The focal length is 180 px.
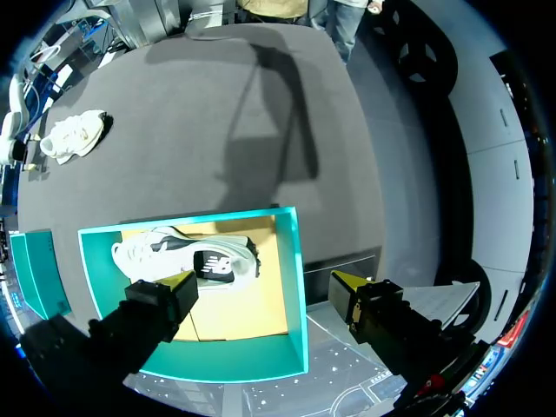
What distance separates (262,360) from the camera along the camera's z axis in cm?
26.8

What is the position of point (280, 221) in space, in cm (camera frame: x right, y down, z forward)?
(1.4, 2.4, 30.9)

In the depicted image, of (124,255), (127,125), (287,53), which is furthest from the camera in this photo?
(287,53)

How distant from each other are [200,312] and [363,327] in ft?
1.229

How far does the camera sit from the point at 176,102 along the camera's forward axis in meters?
0.343

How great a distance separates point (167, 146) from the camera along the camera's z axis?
1.114 ft

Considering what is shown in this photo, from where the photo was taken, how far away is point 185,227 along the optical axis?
1.103 ft

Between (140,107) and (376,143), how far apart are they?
1.533 m

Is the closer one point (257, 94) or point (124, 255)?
point (124, 255)

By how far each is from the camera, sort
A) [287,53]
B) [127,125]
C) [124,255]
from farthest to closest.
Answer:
[287,53] → [127,125] → [124,255]

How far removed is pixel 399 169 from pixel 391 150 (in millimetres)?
177

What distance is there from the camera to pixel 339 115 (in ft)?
1.301

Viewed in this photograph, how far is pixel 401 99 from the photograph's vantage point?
1337mm

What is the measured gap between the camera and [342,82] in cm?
40.4

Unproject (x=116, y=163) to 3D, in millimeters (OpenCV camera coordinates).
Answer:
(-377, -107, 319)

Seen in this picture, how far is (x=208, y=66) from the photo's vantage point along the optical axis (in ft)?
1.161

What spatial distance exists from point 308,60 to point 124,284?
2.435 feet

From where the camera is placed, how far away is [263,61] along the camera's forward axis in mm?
374

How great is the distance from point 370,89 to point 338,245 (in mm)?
1681

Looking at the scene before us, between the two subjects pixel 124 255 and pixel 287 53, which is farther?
pixel 287 53

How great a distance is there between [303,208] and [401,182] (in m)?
1.402

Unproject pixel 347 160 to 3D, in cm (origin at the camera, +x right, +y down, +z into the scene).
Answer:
(17.5, -11.1, 39.5)

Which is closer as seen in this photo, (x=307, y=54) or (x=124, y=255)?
(x=124, y=255)
